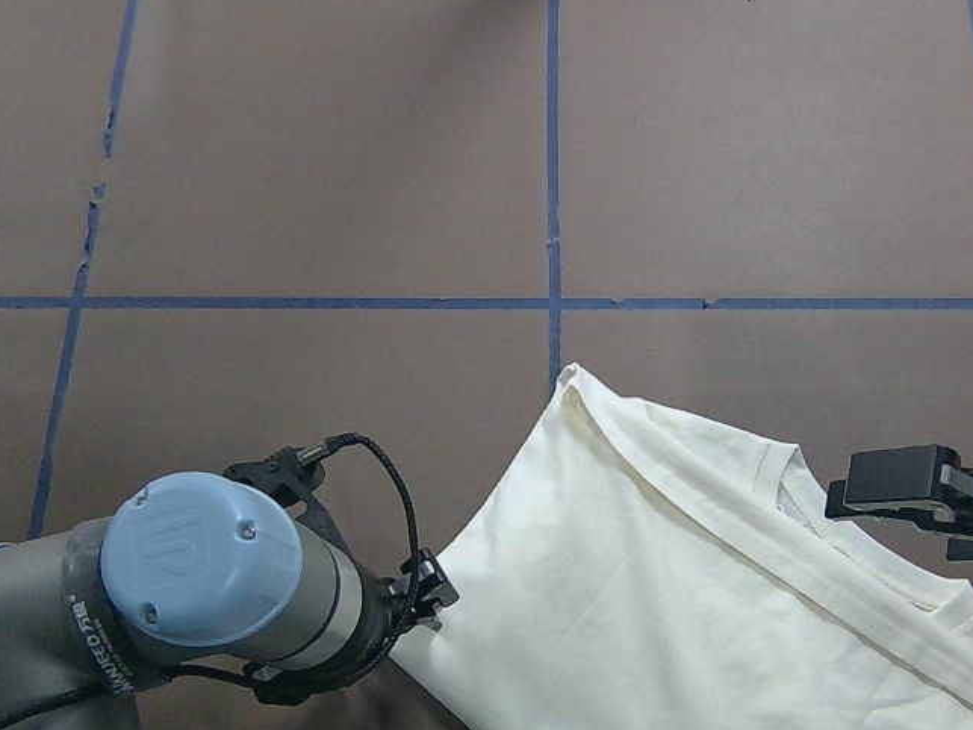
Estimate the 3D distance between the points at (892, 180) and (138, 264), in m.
0.661
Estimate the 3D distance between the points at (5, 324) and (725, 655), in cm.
65.3
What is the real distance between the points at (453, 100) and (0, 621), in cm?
64.4
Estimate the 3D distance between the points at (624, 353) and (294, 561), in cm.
44.2
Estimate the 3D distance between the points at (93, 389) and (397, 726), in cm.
37.3
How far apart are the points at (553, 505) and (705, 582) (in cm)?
13.1
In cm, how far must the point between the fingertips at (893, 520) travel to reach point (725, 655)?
22.4
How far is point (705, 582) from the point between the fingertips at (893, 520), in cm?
22.6
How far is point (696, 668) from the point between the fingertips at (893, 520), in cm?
23.1
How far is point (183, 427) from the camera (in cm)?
85.6
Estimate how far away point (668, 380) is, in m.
0.877
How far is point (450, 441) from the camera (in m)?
0.856
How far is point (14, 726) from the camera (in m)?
0.477
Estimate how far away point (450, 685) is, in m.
0.763
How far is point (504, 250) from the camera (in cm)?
91.6
